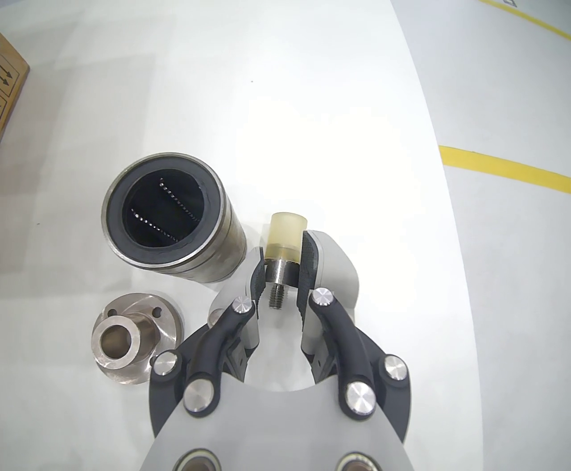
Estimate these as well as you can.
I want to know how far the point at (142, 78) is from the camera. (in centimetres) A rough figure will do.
19 cm

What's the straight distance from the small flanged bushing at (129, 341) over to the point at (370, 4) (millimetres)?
402 mm

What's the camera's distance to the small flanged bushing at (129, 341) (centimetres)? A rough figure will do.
13 cm

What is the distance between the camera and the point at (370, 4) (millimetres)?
234 mm

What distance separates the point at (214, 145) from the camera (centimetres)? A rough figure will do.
18 cm

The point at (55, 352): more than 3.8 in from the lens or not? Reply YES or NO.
YES

